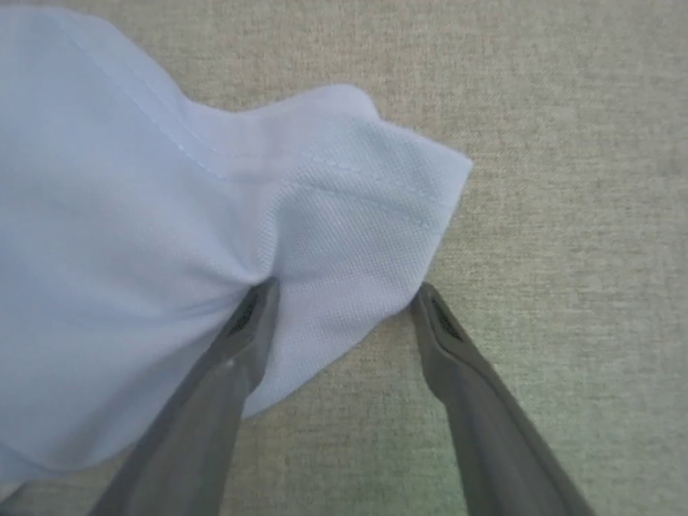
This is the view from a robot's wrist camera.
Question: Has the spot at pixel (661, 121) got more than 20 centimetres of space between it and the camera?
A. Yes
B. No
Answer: B.

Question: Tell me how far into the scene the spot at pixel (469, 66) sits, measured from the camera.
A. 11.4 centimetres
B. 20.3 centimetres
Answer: A.

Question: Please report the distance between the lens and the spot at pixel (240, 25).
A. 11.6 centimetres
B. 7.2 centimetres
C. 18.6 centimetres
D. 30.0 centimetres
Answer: A.

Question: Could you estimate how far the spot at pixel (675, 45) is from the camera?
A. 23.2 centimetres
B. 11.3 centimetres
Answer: B.

